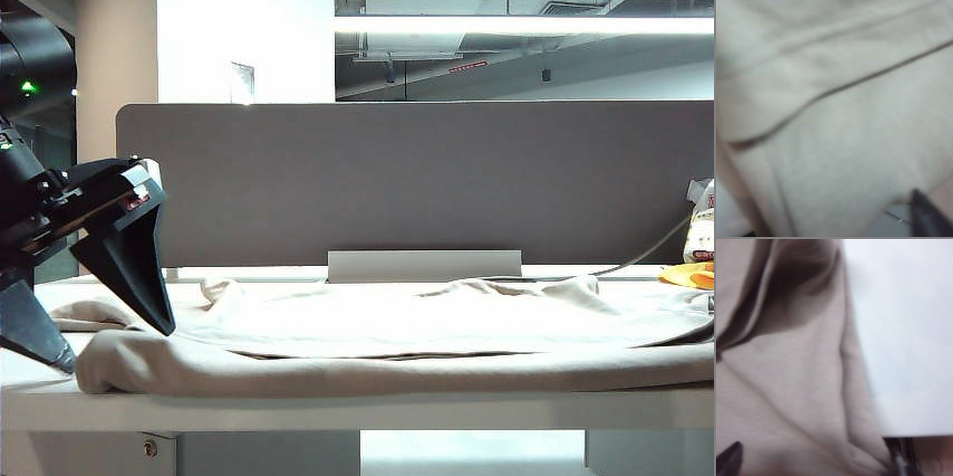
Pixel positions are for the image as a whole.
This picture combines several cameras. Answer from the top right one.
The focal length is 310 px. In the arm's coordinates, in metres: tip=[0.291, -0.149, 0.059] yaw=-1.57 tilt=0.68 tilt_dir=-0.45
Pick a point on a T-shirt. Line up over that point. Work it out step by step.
T-shirt: at (862, 59)
Spot straight below the gripper: (774, 188)
Error right in the picture ≈ 0.039 m
Error up in the picture ≈ 0.050 m
Picture right, in the arm's axes = (cos(yaw), sin(yaw)) = (cos(-1.57), sin(-1.57)) = (0.001, -1.000)
Picture up, in the arm's axes = (-sin(yaw), cos(yaw)) = (1.000, 0.001)
Move = error right × picture right + error up × picture up = 0.039 × (0.001, -1.000) + 0.050 × (1.000, 0.001) = (0.050, -0.039) m
Target = tip + move = (0.291, -0.149) + (0.050, -0.039) = (0.341, -0.188) m
Distance to move = √(0.050² + (-0.039)²) = 0.063 m
Lined up before the move (within 0.02 m)? 0.063 ≥ 0.02, so no
